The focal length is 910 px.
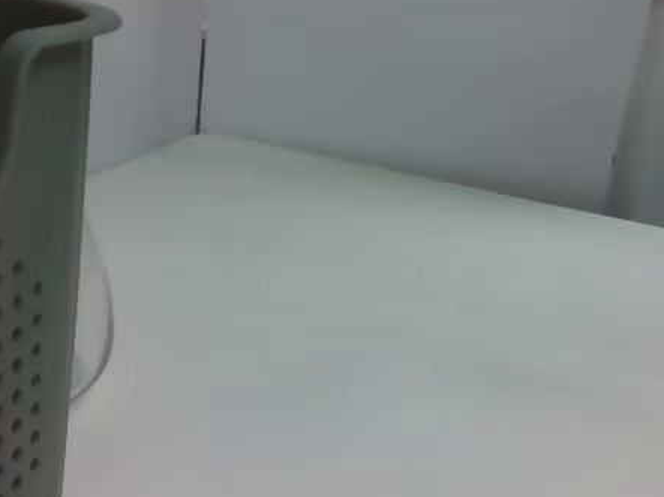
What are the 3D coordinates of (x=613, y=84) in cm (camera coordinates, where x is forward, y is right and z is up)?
(77.4, 23.3, 13.7)

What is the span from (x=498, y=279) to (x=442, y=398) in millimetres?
176

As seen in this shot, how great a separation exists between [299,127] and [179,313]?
38.2 centimetres

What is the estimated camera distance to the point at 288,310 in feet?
1.741

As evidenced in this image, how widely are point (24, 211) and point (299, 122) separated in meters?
0.631

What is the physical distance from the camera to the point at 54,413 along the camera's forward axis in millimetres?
285

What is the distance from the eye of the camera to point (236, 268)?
22.91 inches

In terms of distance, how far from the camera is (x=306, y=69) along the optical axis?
839 mm

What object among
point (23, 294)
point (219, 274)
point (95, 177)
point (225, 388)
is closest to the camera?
point (23, 294)

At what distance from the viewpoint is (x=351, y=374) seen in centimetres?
46.9

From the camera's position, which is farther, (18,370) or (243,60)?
(243,60)

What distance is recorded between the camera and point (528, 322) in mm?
556

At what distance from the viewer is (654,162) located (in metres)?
0.787

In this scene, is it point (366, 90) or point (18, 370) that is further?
point (366, 90)

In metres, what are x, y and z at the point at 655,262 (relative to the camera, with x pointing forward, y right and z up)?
(0.677, 0.234, -0.010)

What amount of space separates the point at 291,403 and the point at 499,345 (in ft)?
0.472

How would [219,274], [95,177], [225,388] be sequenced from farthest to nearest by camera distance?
[95,177]
[219,274]
[225,388]

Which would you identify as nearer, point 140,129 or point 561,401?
point 561,401

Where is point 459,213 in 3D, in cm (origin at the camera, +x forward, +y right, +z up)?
(73.7, 10.2, 2.8)

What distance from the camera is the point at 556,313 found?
57.3 cm

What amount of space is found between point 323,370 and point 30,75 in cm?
28.0

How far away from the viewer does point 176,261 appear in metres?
0.581

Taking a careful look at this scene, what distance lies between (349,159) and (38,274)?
2.017 feet
